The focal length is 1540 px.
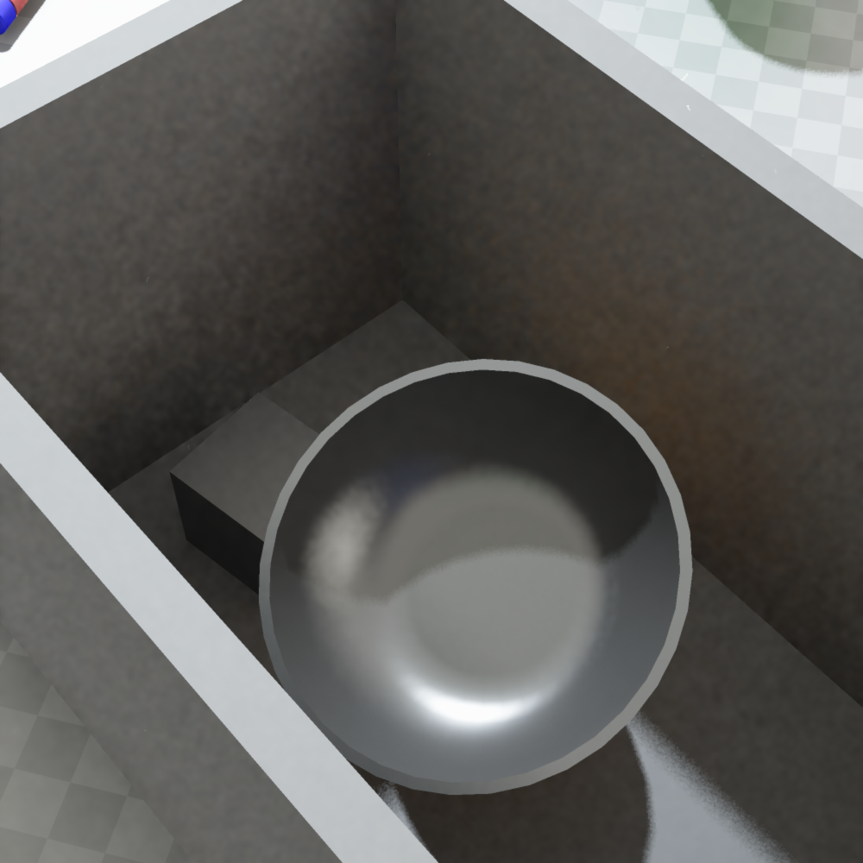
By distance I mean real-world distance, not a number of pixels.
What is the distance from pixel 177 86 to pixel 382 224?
0.13m

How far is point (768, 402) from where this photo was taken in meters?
0.43

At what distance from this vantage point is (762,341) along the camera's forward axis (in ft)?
1.37

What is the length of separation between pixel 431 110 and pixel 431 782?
217mm

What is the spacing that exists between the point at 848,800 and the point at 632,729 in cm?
6.8

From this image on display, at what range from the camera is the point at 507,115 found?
0.45m

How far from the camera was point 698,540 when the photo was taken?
19.83 inches

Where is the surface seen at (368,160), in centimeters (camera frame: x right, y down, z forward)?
(-2.1, -9.0, 50.9)

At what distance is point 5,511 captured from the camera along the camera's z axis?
1.195 feet

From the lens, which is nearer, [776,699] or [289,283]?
[776,699]

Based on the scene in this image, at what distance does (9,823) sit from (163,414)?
0.14 m

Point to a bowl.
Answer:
[475, 576]

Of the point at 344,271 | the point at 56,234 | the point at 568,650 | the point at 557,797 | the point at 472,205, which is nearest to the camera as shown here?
the point at 568,650

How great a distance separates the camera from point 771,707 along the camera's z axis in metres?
0.48

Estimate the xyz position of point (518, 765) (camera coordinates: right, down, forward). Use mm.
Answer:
(21, 82, 379)

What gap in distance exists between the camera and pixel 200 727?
0.32 m

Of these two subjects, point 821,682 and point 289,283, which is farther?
point 289,283

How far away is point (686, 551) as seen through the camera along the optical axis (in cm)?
37.8
